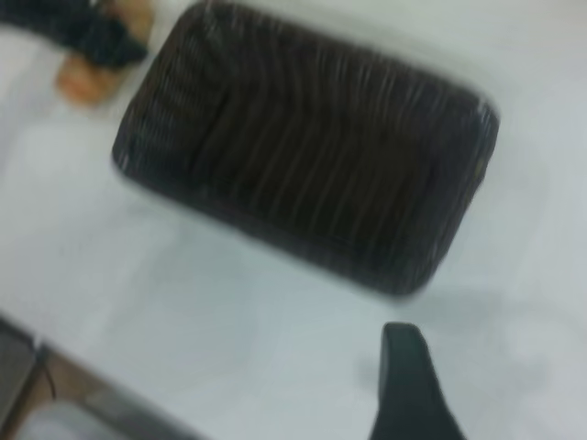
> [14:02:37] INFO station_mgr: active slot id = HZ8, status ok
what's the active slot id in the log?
the active slot id is HZ8.
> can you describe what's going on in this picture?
a dark, ribbed, basket-like tray sits on a white surface and looks empty. dark gripper fingers reach in from the edges, and there's a blurry orange-brown item by the one at the top left. the whole shot is quite blurry.
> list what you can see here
dark basket, white surface, gripper fingers, orange-brown item
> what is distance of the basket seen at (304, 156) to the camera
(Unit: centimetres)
56.9cm.
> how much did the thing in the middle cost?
i can't tell what it cost from a photo.
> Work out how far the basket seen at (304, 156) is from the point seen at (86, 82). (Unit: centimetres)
23.8cm.
